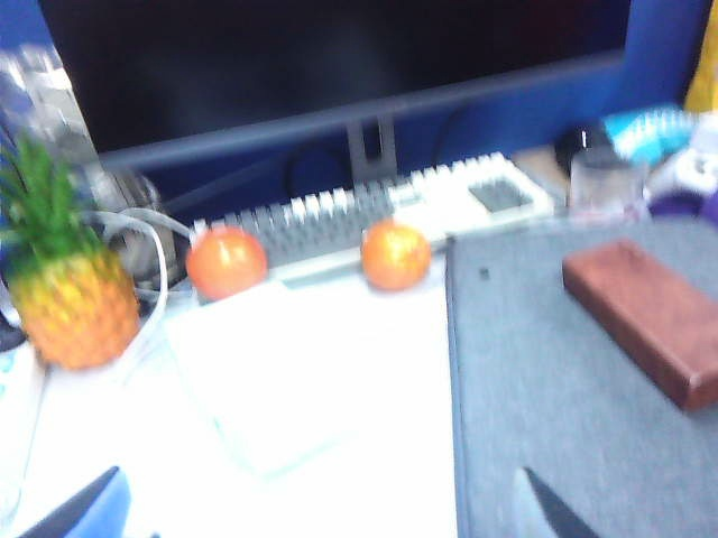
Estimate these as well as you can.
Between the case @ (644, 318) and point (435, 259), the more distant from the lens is point (435, 259).
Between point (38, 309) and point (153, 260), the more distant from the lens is point (153, 260).
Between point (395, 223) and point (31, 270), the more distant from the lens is point (395, 223).
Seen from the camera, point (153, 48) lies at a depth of 463 mm.
